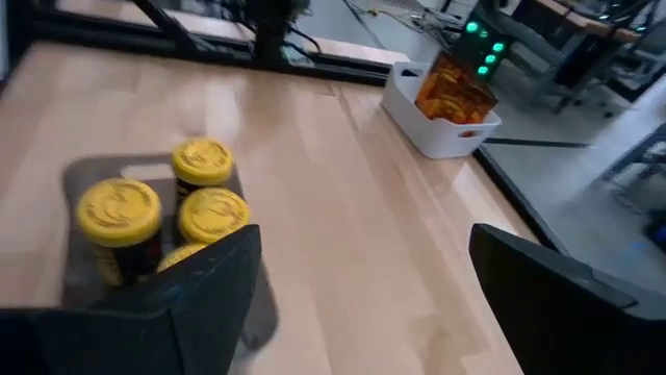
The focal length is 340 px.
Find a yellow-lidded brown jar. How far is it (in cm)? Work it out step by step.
Location: (202, 163)
Edges: (176, 179), (227, 150)
Apparent size = √((227 - 176)² + (179 - 150)²) = 59 px
Actual size ≈ 4.9 cm
Distance = focal length × actual size / apparent size = 340 × 4.9 / 59 = 28.2 cm
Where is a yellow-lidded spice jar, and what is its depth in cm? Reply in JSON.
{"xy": [119, 208], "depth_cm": 23.0}
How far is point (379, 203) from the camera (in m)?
0.48
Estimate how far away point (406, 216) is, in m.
0.48
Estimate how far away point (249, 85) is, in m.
0.59
